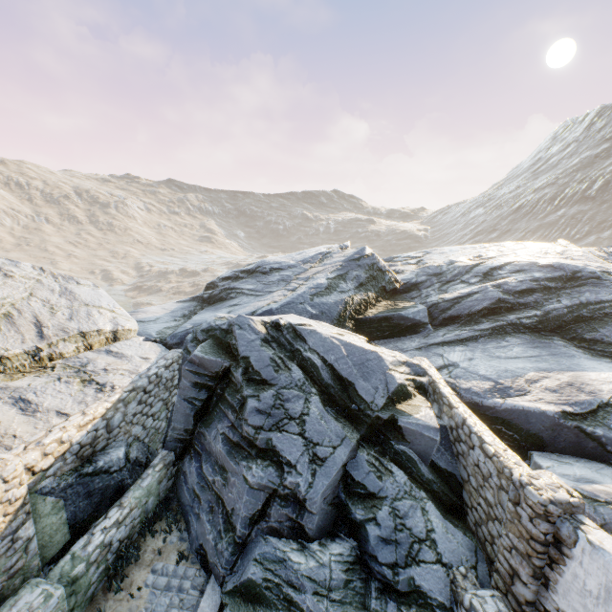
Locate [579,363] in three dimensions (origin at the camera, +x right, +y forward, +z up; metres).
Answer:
(9.03, 10.09, -1.91)

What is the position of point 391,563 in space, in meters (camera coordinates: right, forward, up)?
(1.56, 5.57, -4.69)

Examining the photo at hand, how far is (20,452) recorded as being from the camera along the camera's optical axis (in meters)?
5.37

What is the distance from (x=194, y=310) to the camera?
1723cm

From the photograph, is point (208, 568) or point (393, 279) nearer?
point (208, 568)

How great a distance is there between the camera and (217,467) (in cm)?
738

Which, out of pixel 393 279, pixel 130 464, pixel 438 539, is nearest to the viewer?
pixel 438 539

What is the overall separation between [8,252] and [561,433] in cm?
10574

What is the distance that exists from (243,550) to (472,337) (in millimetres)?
10736

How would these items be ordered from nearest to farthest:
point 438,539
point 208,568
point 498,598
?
1. point 498,598
2. point 438,539
3. point 208,568

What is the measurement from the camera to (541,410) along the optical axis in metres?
8.02

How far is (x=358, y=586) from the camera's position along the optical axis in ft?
18.2

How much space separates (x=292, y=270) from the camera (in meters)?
15.5

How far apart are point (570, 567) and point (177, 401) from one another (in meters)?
8.41

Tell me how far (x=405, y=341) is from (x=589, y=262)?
34.4 feet

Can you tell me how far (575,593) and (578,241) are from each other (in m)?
86.1

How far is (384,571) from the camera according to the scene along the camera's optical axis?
5488 millimetres

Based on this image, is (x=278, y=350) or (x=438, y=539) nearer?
(x=438, y=539)

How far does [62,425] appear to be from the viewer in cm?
623

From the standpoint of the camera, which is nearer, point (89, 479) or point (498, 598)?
point (498, 598)

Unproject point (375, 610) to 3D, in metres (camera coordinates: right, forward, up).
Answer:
(1.21, 5.33, -5.31)

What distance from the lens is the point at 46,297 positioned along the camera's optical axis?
42.0 ft

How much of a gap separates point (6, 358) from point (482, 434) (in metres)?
13.5
